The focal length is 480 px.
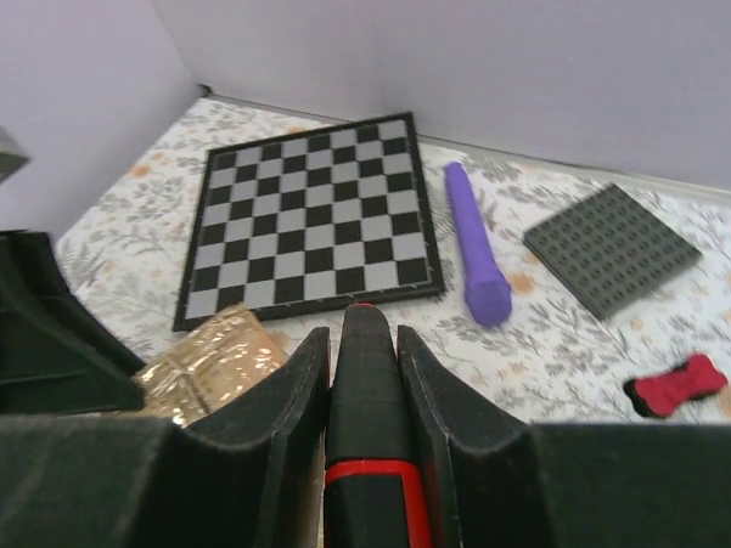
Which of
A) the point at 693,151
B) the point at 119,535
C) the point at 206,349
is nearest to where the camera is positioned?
the point at 119,535

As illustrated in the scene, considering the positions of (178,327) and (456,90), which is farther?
(456,90)

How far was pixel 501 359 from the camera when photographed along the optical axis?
48.0 cm

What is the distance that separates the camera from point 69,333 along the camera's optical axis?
0.267m

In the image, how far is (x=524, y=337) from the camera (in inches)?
19.24

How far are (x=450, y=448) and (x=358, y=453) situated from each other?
0.105ft

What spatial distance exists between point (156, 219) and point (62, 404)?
474 millimetres

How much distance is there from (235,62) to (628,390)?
74.1cm

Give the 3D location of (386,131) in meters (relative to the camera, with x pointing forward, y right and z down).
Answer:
(0.679, 0.029, -0.202)

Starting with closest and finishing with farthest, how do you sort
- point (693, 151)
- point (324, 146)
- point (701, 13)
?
point (701, 13)
point (693, 151)
point (324, 146)

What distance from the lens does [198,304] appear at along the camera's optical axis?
56.6 centimetres

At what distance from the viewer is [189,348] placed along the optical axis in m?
0.294

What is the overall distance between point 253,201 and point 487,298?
13.56 inches

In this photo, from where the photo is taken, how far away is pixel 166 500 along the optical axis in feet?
0.123

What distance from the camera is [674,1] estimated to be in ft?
1.436

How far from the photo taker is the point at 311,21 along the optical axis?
0.653 meters

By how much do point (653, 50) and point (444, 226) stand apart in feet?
0.921

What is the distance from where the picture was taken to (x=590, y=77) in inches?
20.85

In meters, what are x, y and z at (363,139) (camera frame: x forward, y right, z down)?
(0.680, -0.003, -0.192)

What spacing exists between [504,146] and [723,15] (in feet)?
0.901

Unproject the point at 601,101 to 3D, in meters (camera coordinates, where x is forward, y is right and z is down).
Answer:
(0.546, 0.272, -0.199)

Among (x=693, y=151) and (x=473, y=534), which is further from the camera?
(x=693, y=151)

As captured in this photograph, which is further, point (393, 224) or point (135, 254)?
point (135, 254)
